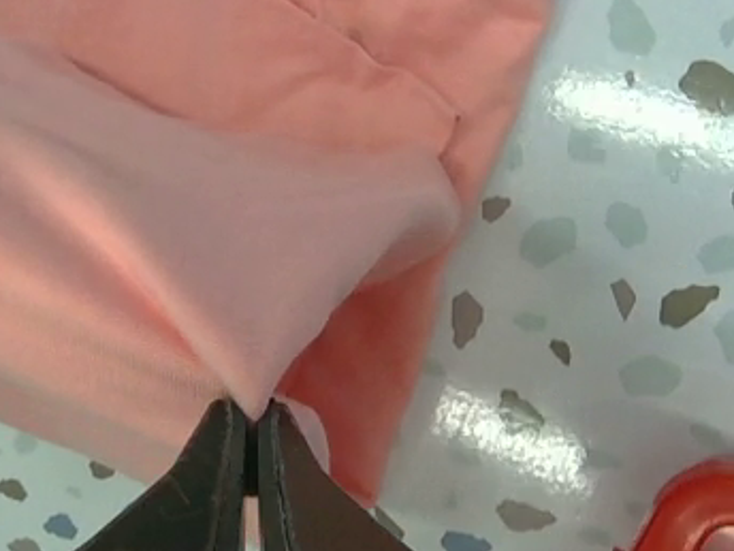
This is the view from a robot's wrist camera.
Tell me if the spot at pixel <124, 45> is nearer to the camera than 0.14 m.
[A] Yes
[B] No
B
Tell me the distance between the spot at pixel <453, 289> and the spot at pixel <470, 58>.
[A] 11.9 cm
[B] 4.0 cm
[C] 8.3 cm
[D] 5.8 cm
C
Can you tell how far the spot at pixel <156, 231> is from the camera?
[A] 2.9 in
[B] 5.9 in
B
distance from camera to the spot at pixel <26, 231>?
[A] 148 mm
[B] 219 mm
A
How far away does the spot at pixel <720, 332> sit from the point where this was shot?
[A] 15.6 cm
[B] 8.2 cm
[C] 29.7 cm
C
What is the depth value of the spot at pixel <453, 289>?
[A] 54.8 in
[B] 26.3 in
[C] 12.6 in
C
